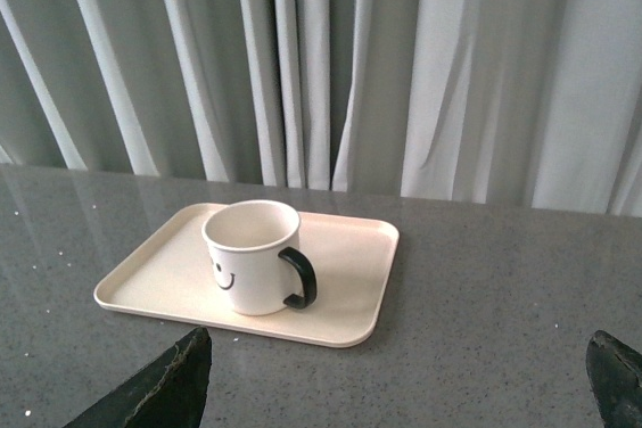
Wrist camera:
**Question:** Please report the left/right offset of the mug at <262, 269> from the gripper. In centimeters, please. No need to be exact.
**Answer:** 10 centimeters left

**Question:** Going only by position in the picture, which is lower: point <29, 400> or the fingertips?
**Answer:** point <29, 400>

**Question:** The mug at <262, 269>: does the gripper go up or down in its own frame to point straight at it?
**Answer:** down

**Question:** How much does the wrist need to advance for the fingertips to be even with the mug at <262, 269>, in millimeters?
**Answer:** approx. 271 millimeters

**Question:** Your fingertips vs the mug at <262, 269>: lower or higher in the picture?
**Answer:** lower

